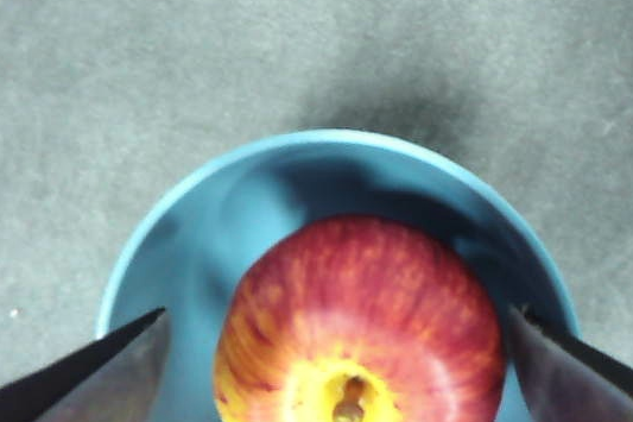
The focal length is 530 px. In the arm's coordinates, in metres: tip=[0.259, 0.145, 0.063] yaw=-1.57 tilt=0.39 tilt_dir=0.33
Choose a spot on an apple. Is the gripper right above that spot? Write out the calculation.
Apple: pixel (359, 356)
Going straight down, the gripper lands at: (345, 321)
Gap right in the image ≈ 0.006 m
Gap up in the image ≈ -0.005 m
Image right, in the arm's axes = (cos(yaw), sin(yaw)) = (cos(-1.57), sin(-1.57)) = (0.001, -1.000)
Image up, in the arm's axes = (-sin(yaw), cos(yaw)) = (1.000, 0.001)
Move = gap right · image right + gap up · image up = 0.006 · (0.001, -1.000) + (-0.005) · (1.000, 0.001) = (-0.005, -0.006) m
New position = tip + move = (0.259, 0.145) + (-0.005, -0.006) = (0.254, 0.139) m
Length of the move = √((-0.005)² + (-0.006)²) = 0.008 m
Lined up (within 0.02 m)? 0.008 < 0.02, so yes
